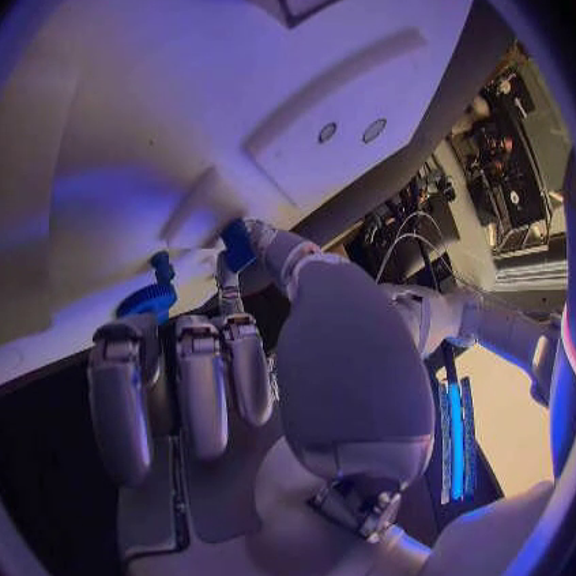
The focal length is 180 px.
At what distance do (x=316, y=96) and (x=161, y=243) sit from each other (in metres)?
0.110

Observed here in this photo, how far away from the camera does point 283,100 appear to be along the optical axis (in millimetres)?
67

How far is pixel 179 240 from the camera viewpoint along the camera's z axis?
100mm

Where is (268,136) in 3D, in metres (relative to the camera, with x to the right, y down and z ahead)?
(-0.008, -0.059, 0.078)

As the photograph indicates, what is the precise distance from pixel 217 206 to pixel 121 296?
0.098 m

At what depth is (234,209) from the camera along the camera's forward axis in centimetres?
11.6

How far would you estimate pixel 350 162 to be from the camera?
0.481ft

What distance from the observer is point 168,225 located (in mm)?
90

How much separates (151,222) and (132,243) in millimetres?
16

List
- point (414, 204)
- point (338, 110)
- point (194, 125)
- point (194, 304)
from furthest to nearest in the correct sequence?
point (414, 204) > point (194, 304) > point (338, 110) > point (194, 125)

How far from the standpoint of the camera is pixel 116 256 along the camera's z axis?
0.246ft

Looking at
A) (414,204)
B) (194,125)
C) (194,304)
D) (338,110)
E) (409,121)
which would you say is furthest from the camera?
(414,204)

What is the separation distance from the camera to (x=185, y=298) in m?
0.225

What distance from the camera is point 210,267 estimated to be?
0.616 ft

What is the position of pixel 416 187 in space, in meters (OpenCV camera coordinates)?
(0.434, -0.272, 0.507)

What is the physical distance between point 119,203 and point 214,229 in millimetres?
68

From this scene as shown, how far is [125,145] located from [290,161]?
8.6cm

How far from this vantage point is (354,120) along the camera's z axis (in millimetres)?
93

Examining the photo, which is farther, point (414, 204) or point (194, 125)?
point (414, 204)

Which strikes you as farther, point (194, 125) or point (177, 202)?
point (177, 202)

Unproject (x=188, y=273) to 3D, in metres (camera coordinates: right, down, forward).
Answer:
(-0.096, -0.012, 0.163)

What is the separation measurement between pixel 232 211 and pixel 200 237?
2.6 centimetres

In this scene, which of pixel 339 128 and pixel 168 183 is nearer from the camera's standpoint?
pixel 168 183
